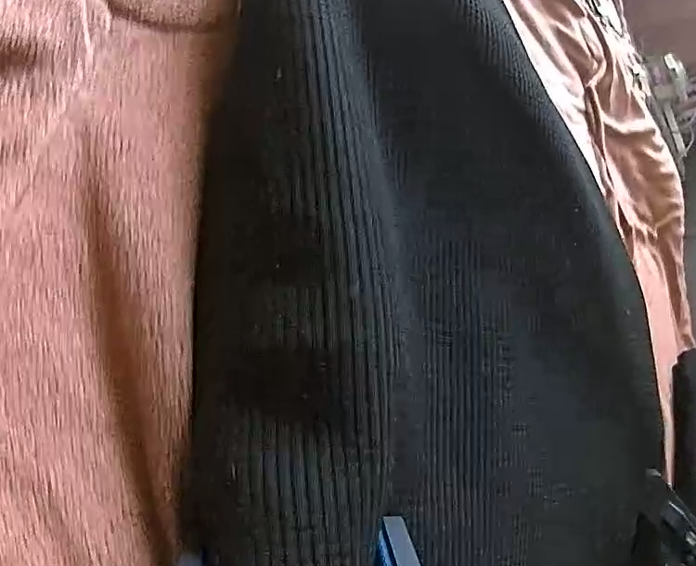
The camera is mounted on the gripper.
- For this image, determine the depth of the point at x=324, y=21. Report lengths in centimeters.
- Its depth is about 13.6 centimeters.
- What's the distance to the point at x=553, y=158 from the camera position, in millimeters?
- Looks like 176 millimeters.
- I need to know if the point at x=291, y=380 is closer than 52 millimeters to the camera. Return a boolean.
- False
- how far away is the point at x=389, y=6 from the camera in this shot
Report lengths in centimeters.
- It's about 15.8 centimeters away.
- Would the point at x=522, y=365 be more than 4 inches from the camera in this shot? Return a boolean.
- True
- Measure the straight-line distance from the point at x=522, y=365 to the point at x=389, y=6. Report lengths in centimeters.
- I get 11.4 centimeters.
